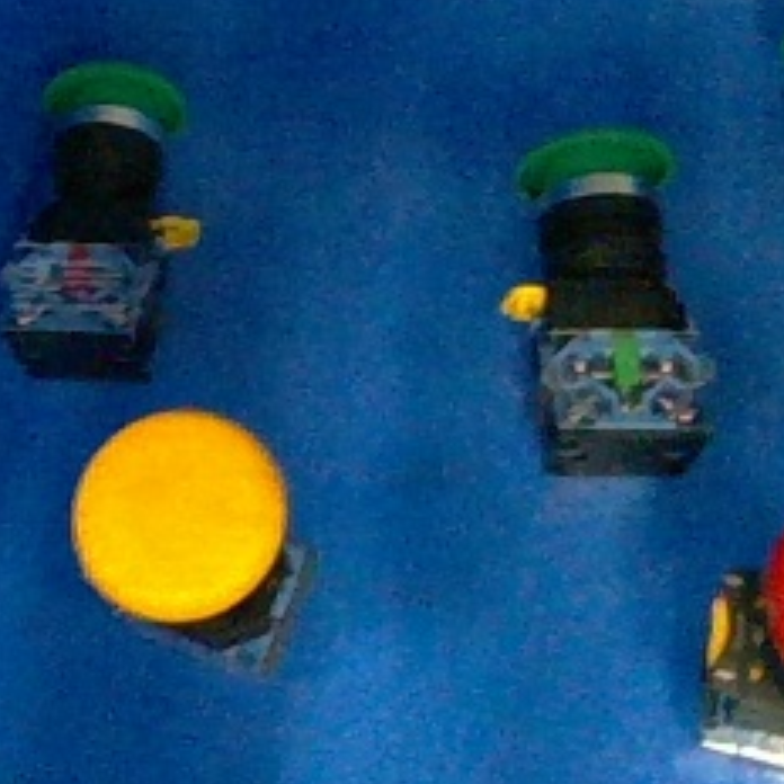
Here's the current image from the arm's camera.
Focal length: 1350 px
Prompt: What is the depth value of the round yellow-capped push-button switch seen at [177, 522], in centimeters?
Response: I'd estimate 24.1 centimeters.

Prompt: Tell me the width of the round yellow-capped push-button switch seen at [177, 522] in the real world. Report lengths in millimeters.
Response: Somewhere near 39 millimeters.

